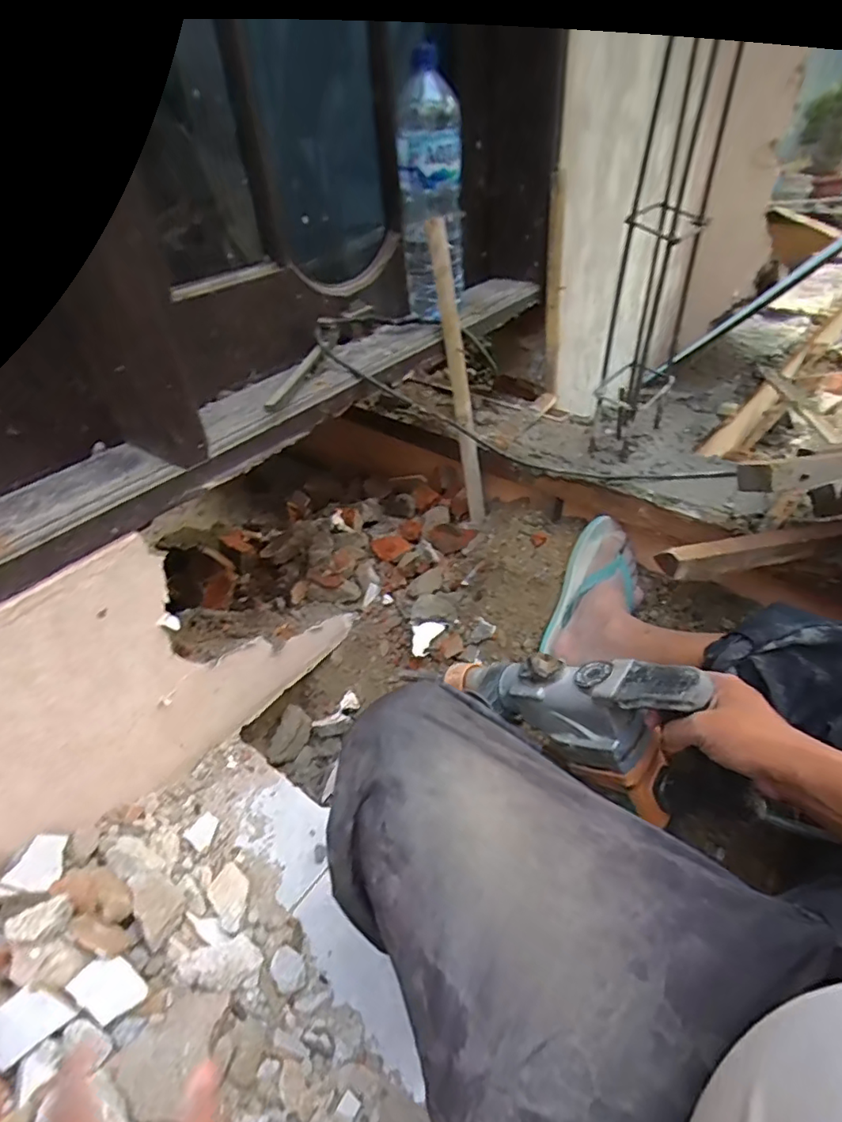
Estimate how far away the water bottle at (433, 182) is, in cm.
76.0
